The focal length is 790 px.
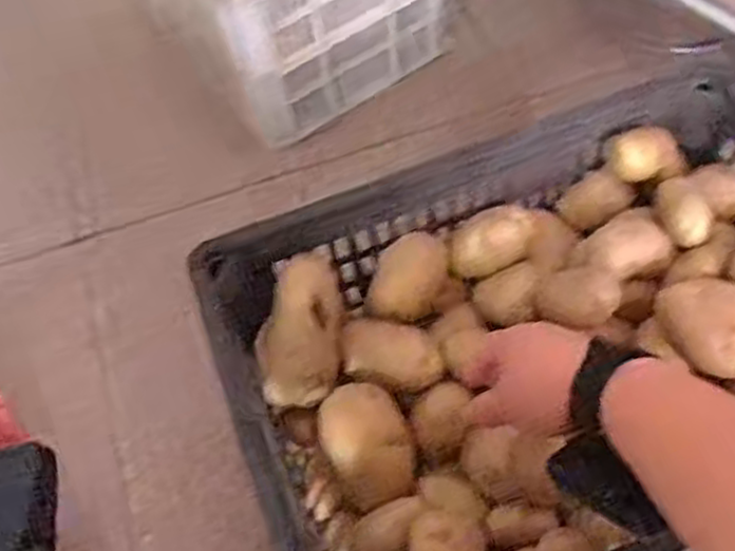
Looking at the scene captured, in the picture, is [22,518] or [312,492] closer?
[22,518]

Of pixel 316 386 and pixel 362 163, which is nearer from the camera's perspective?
pixel 316 386

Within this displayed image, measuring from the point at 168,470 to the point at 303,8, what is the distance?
54.4cm

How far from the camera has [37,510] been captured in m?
0.367

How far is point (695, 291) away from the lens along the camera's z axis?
581mm

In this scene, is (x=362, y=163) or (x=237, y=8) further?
(x=362, y=163)

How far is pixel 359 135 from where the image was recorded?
113.5 cm

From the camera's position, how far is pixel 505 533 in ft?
1.867

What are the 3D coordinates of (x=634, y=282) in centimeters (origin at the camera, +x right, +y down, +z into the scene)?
(21.5, 0.6, 62.8)

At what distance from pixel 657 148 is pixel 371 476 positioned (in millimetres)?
367

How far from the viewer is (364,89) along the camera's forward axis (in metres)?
1.076

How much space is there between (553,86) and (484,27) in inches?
5.56

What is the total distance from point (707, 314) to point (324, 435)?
30.5 cm

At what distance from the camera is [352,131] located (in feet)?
3.686

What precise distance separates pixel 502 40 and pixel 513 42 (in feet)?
0.061

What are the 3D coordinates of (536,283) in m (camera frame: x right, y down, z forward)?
(0.143, 0.007, 0.659)

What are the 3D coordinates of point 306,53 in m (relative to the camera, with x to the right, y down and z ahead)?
(-0.074, -0.273, 0.975)

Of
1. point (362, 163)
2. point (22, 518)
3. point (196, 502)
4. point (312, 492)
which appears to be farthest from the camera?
point (362, 163)

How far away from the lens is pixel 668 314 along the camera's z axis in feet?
1.980

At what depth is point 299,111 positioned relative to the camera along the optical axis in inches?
40.78

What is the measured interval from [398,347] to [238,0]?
459mm

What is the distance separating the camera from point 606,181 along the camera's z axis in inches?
28.24

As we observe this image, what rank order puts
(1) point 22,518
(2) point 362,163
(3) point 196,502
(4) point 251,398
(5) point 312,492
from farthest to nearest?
1. (2) point 362,163
2. (3) point 196,502
3. (5) point 312,492
4. (4) point 251,398
5. (1) point 22,518
